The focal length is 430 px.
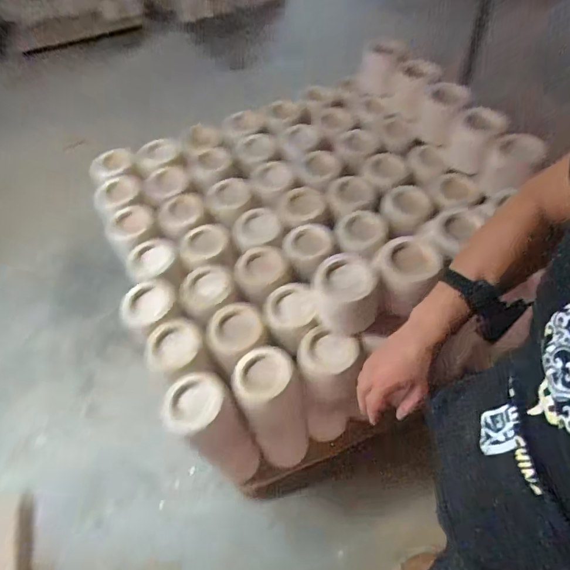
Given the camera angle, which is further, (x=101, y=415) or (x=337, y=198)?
(x=101, y=415)

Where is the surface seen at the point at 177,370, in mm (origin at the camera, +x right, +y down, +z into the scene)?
(-220, 176, 873)

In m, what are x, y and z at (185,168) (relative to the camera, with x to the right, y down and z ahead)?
(-0.266, -0.313, 1.138)

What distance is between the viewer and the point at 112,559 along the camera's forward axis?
115.1 cm

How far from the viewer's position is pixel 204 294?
3.240 feet

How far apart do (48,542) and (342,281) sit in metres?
1.06

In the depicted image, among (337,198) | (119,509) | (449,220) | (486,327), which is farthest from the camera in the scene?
(119,509)

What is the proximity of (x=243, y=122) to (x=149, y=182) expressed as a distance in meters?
0.41

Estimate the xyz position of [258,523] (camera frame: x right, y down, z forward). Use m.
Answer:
(-0.074, 0.675, 1.203)

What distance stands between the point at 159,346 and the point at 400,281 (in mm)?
524

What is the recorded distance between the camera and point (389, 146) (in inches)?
46.53

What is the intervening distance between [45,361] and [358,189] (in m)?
1.26

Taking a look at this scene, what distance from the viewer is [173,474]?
1.28 metres

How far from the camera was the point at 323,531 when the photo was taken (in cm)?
117.2

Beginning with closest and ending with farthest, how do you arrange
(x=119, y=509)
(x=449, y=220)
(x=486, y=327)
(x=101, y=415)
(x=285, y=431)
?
1. (x=486, y=327)
2. (x=449, y=220)
3. (x=285, y=431)
4. (x=119, y=509)
5. (x=101, y=415)

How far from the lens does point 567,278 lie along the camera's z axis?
20.14 inches

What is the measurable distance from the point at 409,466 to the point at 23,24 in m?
2.48

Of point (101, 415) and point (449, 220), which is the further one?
point (101, 415)

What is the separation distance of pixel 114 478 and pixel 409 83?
1.42 m

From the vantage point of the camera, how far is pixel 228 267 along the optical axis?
1001 mm

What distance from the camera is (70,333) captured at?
1.54m

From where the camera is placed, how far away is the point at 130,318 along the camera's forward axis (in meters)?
1.02

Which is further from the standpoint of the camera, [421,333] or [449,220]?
[449,220]
